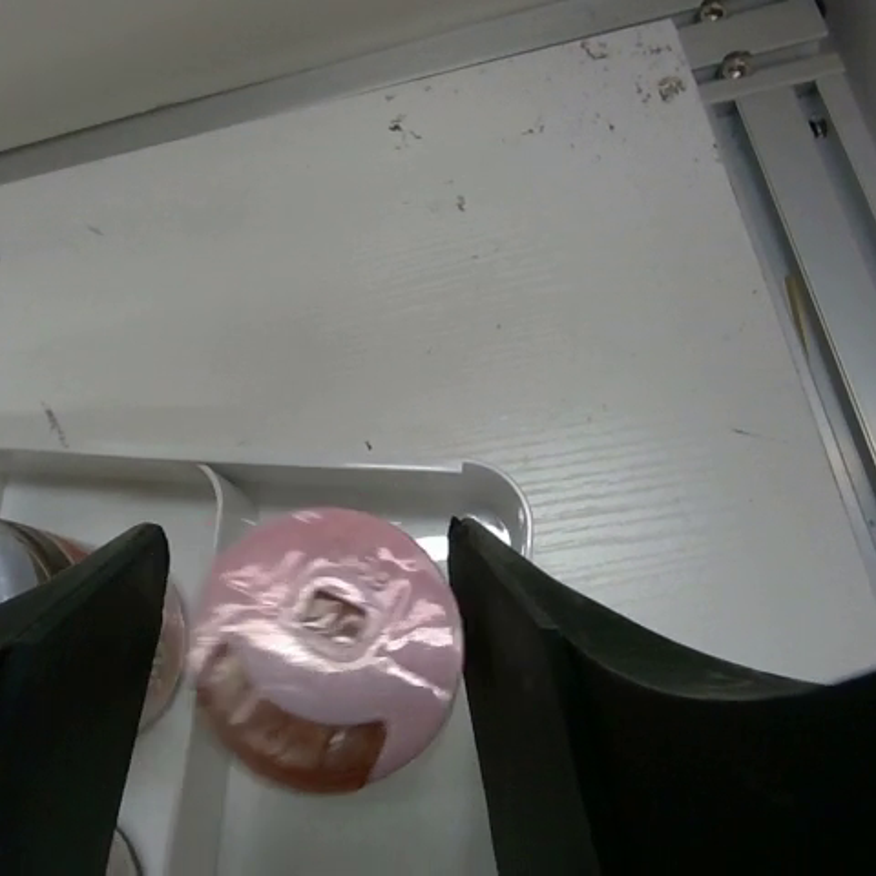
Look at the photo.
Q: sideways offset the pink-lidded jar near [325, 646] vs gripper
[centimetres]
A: Something like 0.4 cm right.
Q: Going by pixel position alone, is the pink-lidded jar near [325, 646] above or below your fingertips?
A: The pink-lidded jar near [325, 646] appears below the fingertips in the image.
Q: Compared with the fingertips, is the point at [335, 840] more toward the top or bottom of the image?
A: The point at [335, 840] is nearer the bottom of the image than the fingertips.
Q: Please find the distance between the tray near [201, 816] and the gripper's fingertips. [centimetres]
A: About 12.1 cm.
